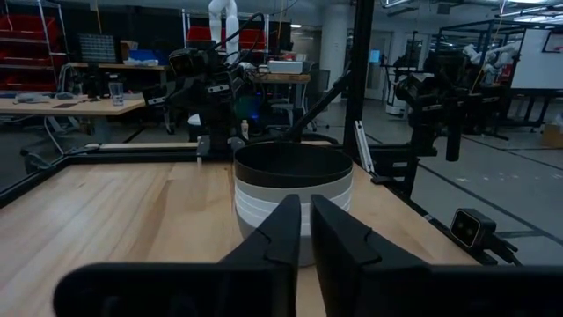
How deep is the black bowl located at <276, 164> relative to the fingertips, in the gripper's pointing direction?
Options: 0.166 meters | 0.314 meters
0.314 meters
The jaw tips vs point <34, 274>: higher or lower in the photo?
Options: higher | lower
higher
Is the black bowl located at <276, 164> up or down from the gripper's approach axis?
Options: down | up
down
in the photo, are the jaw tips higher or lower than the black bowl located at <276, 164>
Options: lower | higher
lower
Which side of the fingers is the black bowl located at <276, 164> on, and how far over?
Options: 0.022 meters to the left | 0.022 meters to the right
0.022 meters to the left
